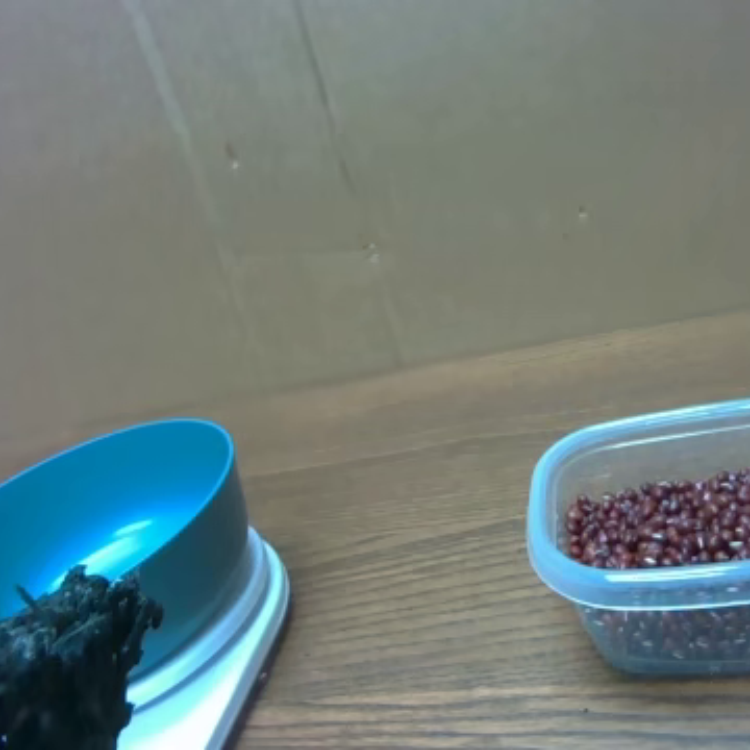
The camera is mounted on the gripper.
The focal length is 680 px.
Tell me the sideways offset of the blue bowl located at [130, 503] relative to the end effector.

21.0 cm to the left

How far away from the fingertips is the white scale located at [190, 696]?

27.9 cm

Teleop check — nudging the hand 60 cm forward, would it still be short of the blue bowl located at [130, 503]? Write 1 for yes and 0 for no.

0

